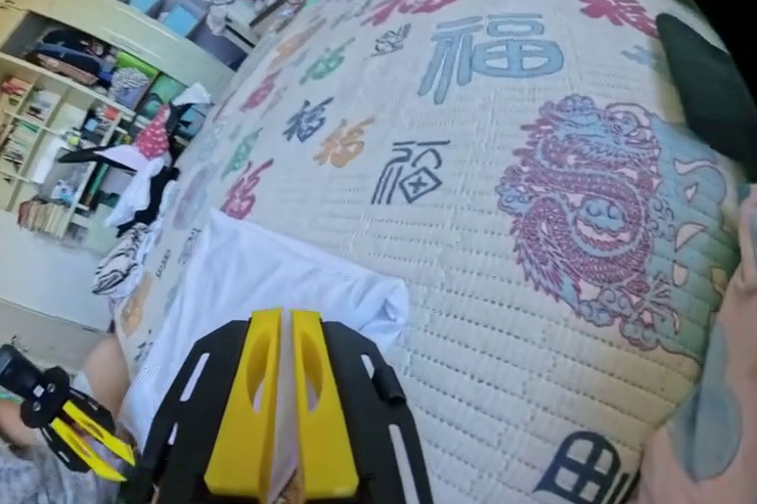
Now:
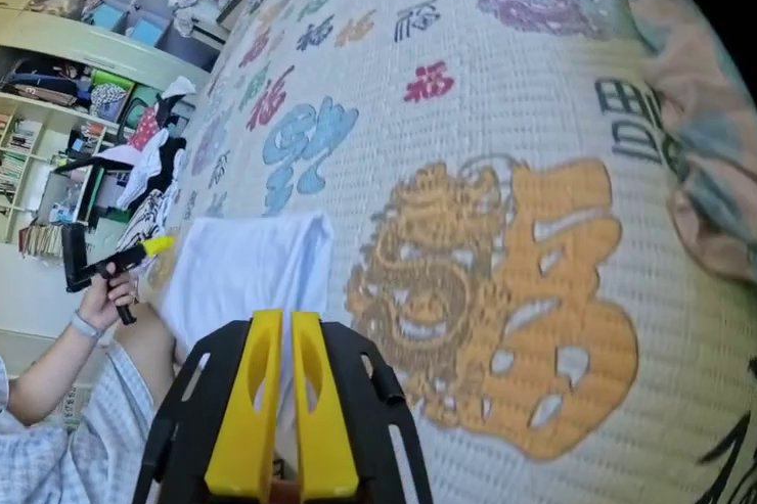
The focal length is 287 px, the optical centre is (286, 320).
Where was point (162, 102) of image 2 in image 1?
[173, 109]
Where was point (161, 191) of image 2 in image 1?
[145, 225]
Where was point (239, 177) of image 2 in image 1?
[199, 278]
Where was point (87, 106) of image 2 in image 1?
[107, 88]
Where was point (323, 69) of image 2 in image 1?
[295, 190]
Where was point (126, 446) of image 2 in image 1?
[80, 487]
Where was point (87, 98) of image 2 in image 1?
[108, 80]
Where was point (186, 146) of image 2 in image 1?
[178, 178]
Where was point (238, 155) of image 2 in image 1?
[204, 247]
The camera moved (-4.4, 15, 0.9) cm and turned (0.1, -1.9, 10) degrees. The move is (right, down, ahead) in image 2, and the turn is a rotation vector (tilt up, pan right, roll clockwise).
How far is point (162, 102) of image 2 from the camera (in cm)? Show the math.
Same point in image 1: (173, 109)
Lens distortion: too large to triangulate
Depth by eye ≈ 91.8 cm
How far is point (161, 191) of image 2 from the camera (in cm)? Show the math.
Same point in image 1: (145, 225)
Lens distortion: too large to triangulate
Depth by eye ≈ 63.1 cm
